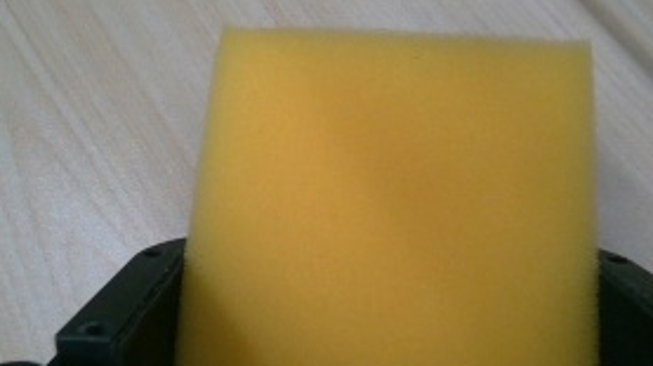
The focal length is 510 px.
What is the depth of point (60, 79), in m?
0.152
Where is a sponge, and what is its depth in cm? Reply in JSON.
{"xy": [392, 242], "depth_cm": 8.3}
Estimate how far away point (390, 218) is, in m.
0.084
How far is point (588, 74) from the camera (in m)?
0.089
